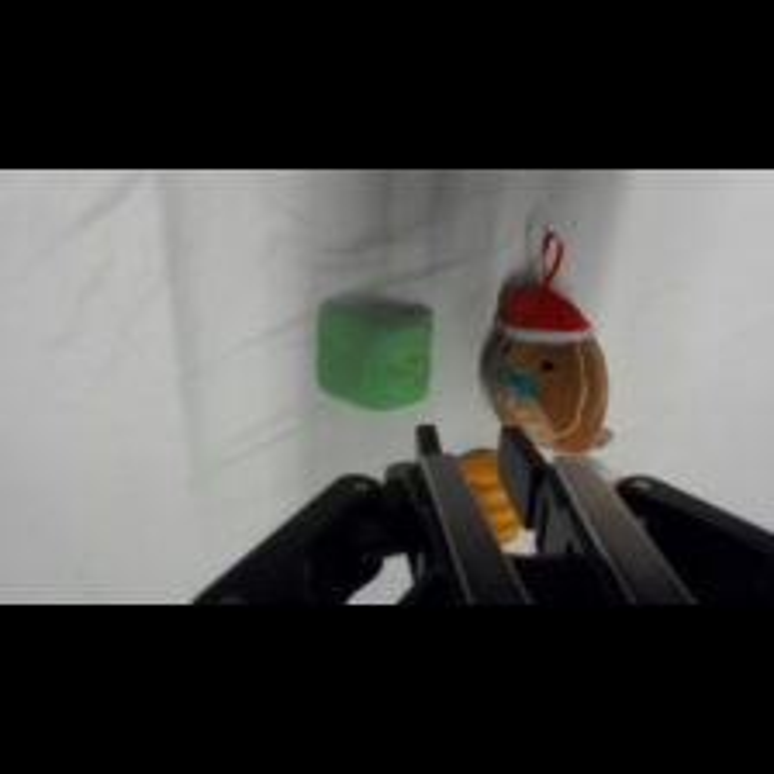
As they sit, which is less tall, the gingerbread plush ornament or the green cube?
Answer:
green cube
